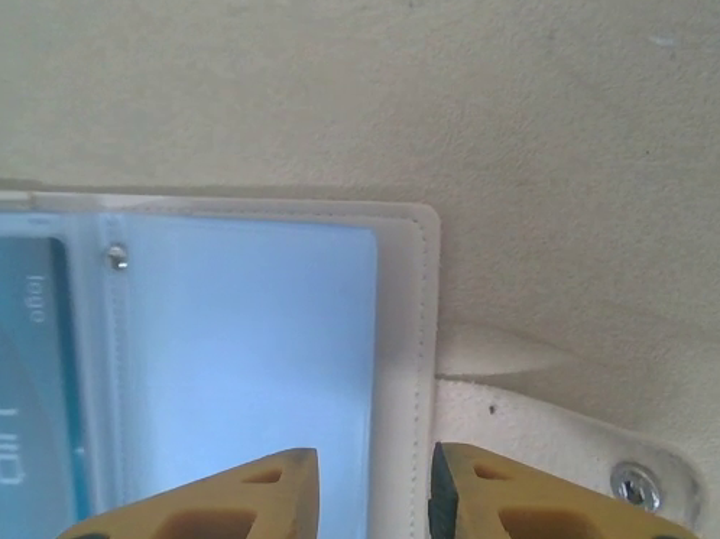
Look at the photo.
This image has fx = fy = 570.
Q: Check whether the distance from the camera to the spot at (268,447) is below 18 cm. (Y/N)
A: Y
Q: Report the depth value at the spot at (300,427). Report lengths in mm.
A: 139 mm
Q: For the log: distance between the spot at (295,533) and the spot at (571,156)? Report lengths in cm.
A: 9.3 cm
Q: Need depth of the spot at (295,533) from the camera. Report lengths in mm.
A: 73 mm
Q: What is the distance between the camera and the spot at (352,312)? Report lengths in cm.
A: 13.3 cm
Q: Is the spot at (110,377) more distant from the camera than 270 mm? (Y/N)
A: N
